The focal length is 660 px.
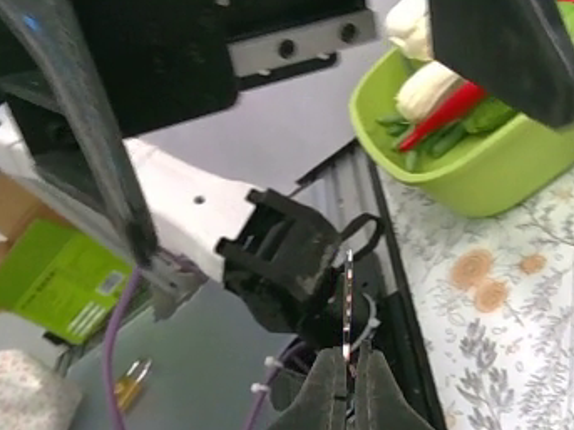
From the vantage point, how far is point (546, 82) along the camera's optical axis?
14.2 cm

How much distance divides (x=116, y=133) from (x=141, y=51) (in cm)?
6.5

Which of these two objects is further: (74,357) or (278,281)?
(74,357)

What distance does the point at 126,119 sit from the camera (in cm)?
19.3

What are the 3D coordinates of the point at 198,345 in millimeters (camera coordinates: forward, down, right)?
(749, 149, -99)

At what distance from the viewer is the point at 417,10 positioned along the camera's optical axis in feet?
1.990

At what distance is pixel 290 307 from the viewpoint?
484mm

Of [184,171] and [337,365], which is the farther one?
[184,171]

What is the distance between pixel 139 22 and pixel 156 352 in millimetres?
673

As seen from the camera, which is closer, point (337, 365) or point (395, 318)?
point (337, 365)

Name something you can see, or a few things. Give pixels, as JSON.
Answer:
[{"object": "thin silver key", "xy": [348, 308]}]

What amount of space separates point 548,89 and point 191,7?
0.098 metres

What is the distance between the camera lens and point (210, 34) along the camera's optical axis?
19.0cm

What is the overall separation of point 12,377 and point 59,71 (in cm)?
74.8

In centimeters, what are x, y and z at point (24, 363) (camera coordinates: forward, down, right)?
(81.2, 18.1, -31.4)

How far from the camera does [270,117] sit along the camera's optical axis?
30.88 inches

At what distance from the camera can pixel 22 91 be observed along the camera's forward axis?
17.1 centimetres

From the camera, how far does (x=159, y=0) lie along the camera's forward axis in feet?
0.603
